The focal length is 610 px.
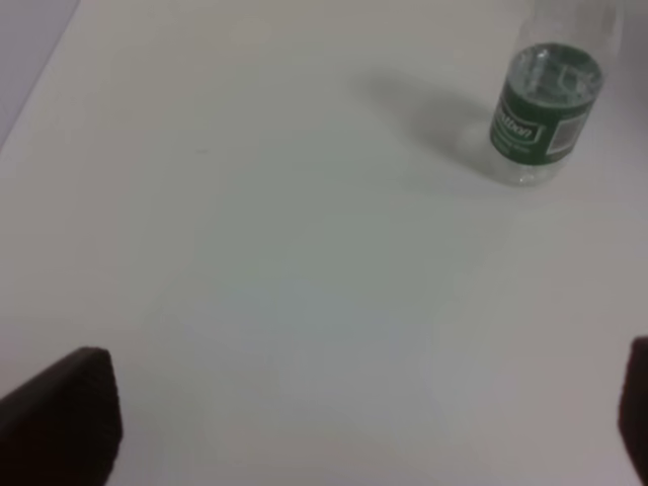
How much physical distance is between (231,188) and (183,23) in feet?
0.686

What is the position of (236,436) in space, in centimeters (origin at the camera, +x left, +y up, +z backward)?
(5.3, -10.8, -35.1)

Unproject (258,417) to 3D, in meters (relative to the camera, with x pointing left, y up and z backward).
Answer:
(0.041, -0.099, -0.358)

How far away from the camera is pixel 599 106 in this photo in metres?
0.514

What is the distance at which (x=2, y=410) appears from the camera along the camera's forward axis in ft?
0.316

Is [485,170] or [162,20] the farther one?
[162,20]

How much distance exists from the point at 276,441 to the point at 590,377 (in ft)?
0.631

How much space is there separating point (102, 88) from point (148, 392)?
0.934ft

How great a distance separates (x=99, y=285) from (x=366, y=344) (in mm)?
182

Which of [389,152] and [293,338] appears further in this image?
[389,152]

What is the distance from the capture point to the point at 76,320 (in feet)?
1.300

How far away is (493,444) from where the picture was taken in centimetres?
35.0

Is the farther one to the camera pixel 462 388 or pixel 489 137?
pixel 489 137

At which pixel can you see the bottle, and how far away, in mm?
[547,112], 392 mm

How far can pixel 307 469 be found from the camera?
0.341 meters

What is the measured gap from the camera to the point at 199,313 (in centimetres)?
40.0

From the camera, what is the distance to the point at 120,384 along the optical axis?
1.216ft

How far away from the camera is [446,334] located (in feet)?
1.284
